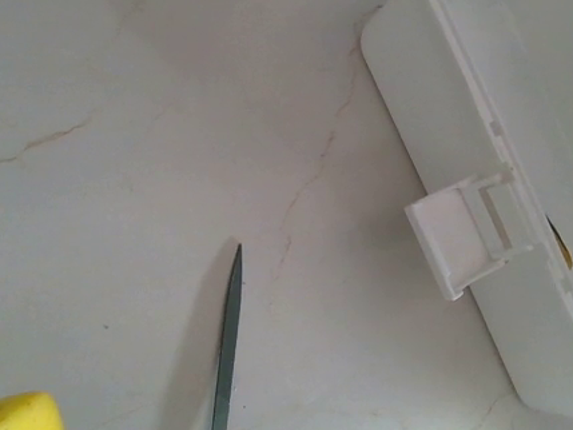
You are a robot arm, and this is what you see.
### Depth of the spot at pixel 466,394 from the viewer?
Somewhere near 28.5 cm.

### distance from camera to the spot at pixel 482,144?
That's 23.8 cm.

### What's the as-the-crow-flies distance from the spot at pixel 115,214 to the spot at pixel 466,394?
Just about 20.8 cm.

### Less than 20 cm between the lens and the spot at pixel 305,313? True or false?
false

### Range to the spot at pixel 311,148?
Looks like 27.4 cm.

### How far is it from the spot at pixel 305,313 over to the spot at pixel 156,212?
It's about 8.4 cm.

### The spot at pixel 464,138 — depth?
About 24.8 cm.

### Find the distance between the spot at pixel 156,212 and the camera.
Around 23.6 cm.

